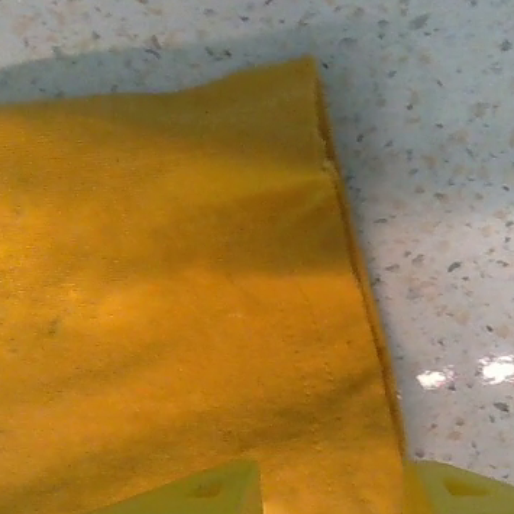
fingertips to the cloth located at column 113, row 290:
7.9 cm
